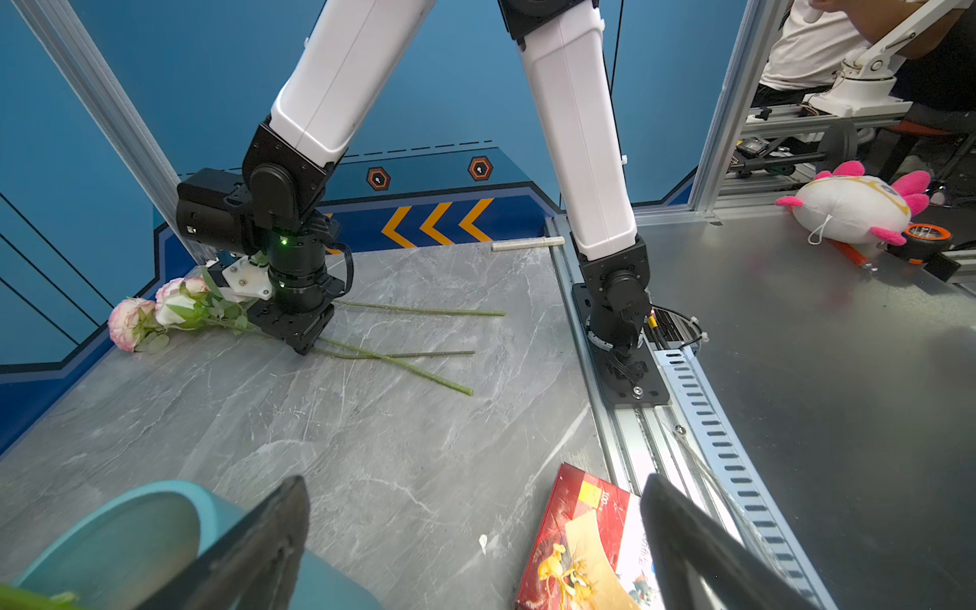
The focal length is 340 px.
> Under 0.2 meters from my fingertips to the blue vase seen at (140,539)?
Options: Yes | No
Yes
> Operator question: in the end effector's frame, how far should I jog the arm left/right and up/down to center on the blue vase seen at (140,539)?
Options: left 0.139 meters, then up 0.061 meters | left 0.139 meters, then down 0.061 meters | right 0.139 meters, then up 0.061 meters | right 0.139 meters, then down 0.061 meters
left 0.139 meters, then down 0.061 meters
